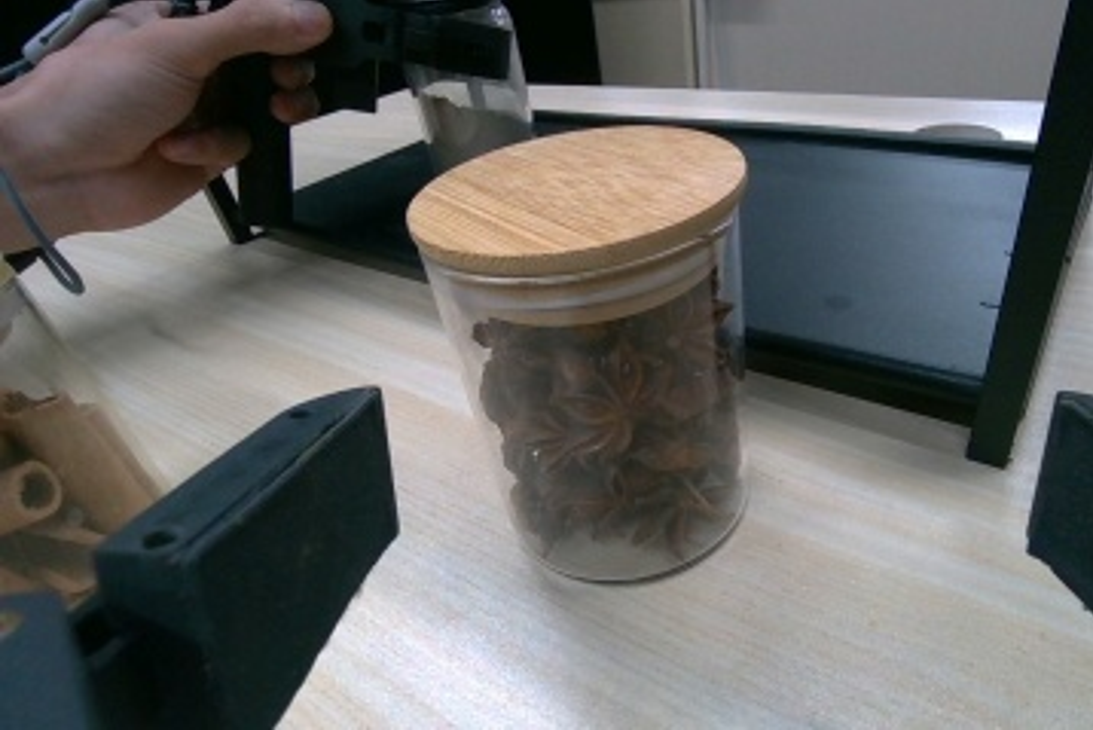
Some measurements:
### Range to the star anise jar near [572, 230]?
115 mm

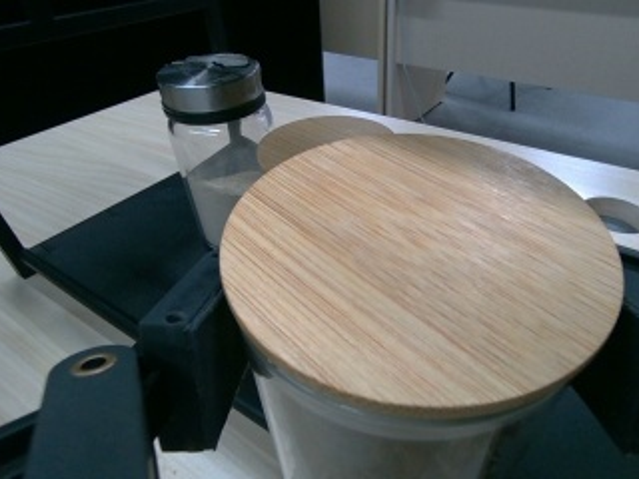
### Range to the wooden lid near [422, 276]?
60 mm

